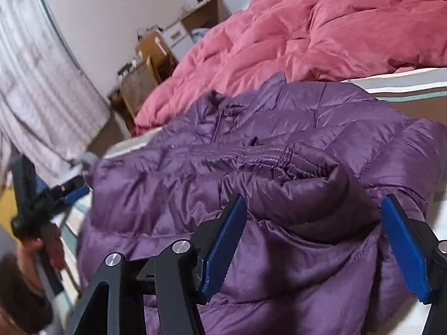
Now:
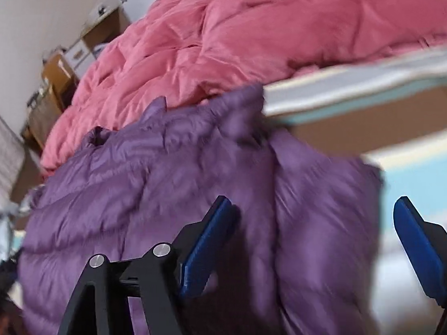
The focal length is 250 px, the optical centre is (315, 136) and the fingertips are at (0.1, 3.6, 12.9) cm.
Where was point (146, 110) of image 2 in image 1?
[266, 82]
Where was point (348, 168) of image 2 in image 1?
[427, 123]
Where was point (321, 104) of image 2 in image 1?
[412, 91]
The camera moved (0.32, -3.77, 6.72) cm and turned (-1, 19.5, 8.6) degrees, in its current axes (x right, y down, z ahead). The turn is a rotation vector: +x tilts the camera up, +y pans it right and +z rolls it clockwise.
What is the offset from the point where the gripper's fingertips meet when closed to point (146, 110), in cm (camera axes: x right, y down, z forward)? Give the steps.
Same point in image 1: (266, 82)
Lens distortion: too large to triangulate
Depth ≈ 24.2 cm
Right of the camera ≈ -19.7 cm
Down from the camera ≈ -3.0 cm
From the fingertips = (right, down, depth) - fingertips = (-19.7, -3.0, 24.2) - (0.1, 3.6, 12.9) = (-19.8, -6.6, 11.3) cm
Is that point where the fingertips would close? no
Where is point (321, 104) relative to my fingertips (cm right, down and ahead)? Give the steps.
Same point in image 1: (412, 91)
Lens distortion: too large to triangulate
Depth ≈ 21.7 cm
Right of the camera = (x - centre x) * depth / focal length = (321 - 315) * 21.7 / 250 = 0.5 cm
Down from the camera = (y - centre y) * depth / focal length = (104 - 136) * 21.7 / 250 = -2.8 cm
From the fingertips = (right, down, depth) - fingertips = (0.5, -2.8, 21.7) - (0.1, 3.6, 12.9) = (0.4, -6.4, 8.8) cm
Is that point where the fingertips would close? no
